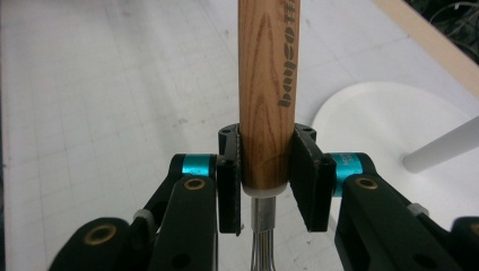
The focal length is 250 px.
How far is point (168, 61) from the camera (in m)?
0.29
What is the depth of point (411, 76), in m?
0.31
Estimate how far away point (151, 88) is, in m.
0.27
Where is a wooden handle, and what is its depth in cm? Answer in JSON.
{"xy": [268, 31], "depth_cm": 8.5}
